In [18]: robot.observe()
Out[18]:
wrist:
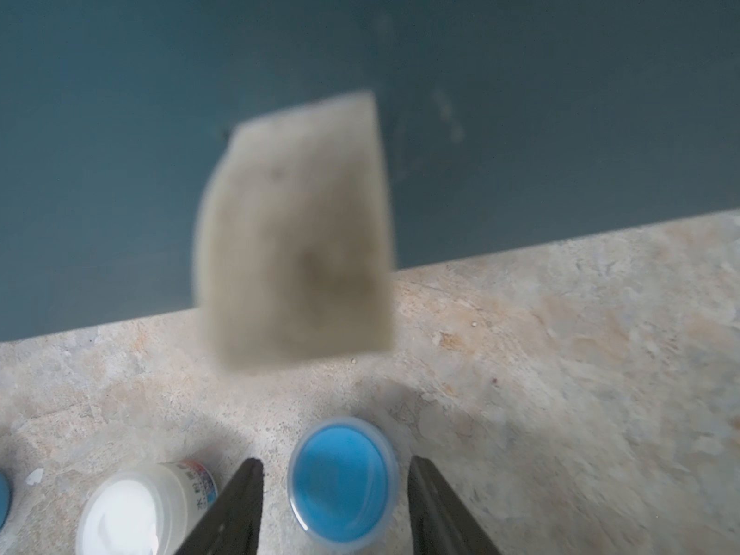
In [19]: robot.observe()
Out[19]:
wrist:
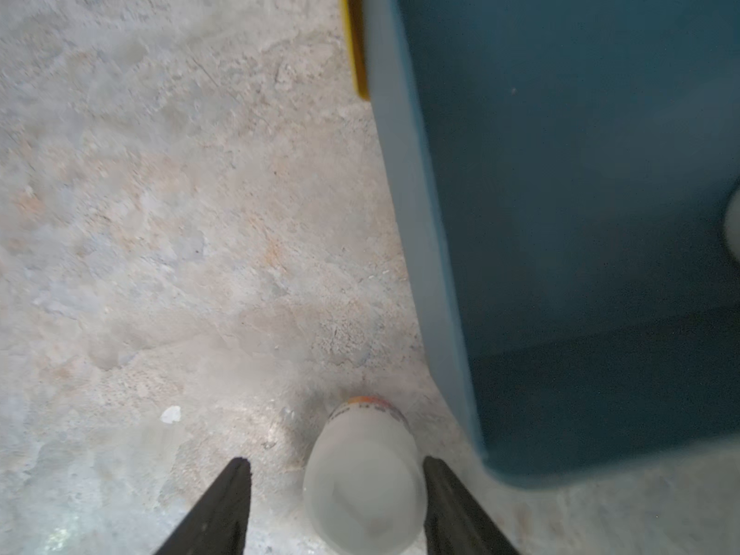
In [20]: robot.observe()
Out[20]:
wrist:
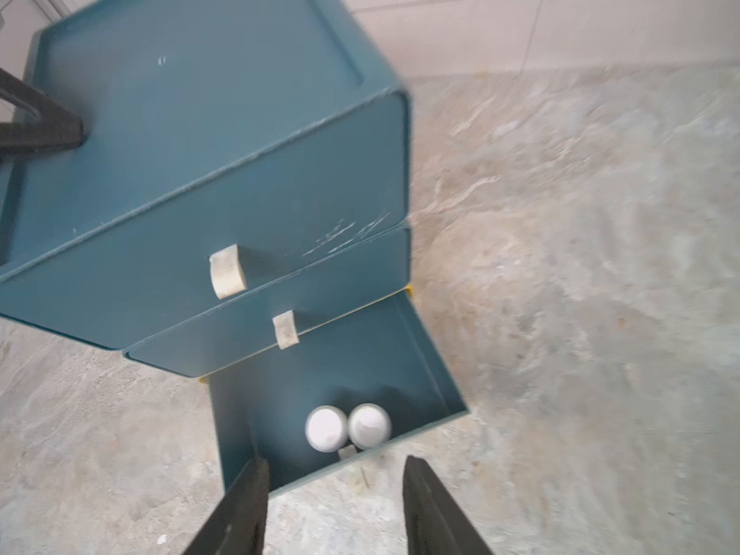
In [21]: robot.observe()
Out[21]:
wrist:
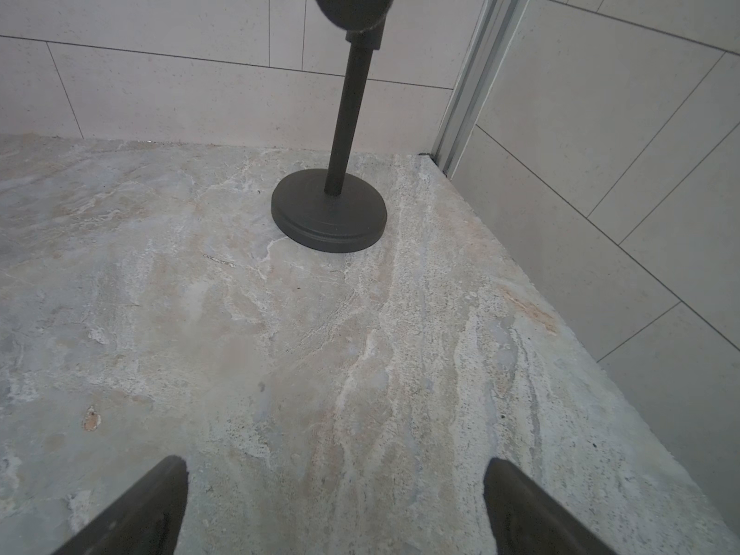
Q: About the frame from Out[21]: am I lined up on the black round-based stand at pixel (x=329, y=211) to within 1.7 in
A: Yes.
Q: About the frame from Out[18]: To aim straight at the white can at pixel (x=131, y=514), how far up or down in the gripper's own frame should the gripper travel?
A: 0.7 in down.
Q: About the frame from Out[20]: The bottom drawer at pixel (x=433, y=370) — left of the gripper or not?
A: No.
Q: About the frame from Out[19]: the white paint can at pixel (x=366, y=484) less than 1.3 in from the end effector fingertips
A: Yes.
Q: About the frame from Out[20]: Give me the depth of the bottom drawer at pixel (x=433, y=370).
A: 10.9 in.
